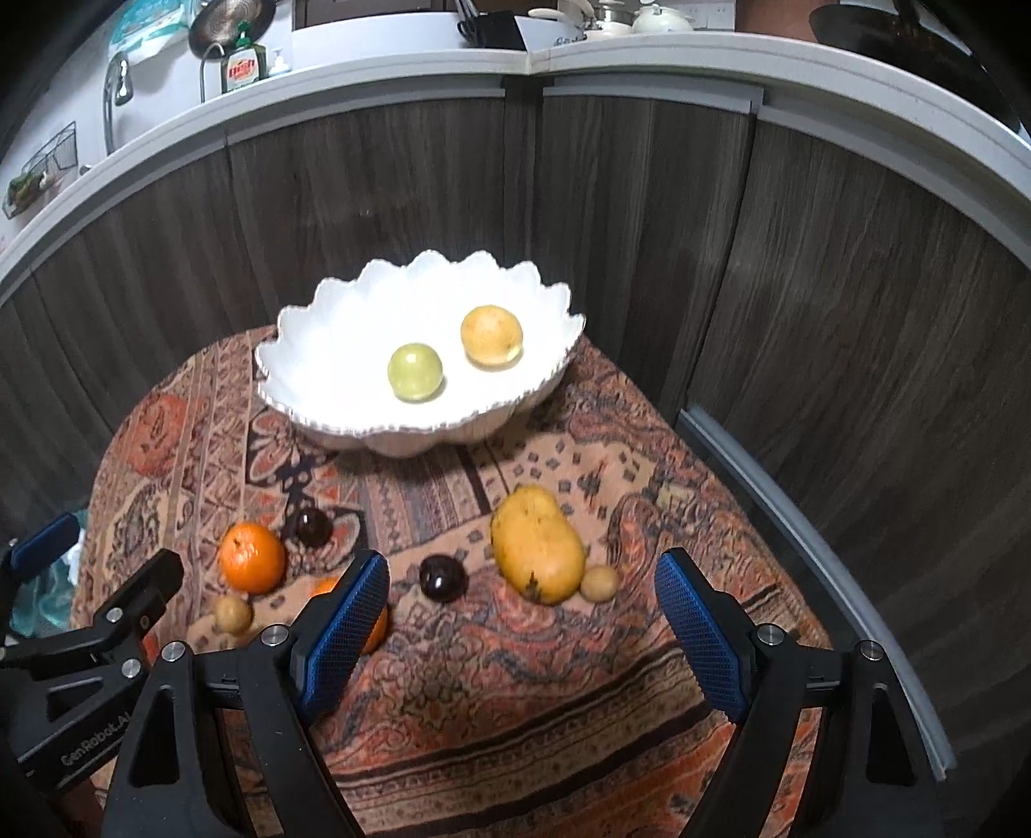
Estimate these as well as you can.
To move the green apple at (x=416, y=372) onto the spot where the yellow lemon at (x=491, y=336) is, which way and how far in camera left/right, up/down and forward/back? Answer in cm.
right 5.9 centimeters, up 3.4 centimeters, forward 1.8 centimeters
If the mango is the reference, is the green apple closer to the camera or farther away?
farther
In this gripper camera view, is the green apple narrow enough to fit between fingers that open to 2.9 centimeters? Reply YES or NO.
NO
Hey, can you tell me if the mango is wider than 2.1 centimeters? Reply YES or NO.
YES
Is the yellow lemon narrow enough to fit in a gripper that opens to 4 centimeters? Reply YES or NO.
NO
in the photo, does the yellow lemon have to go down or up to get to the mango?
down
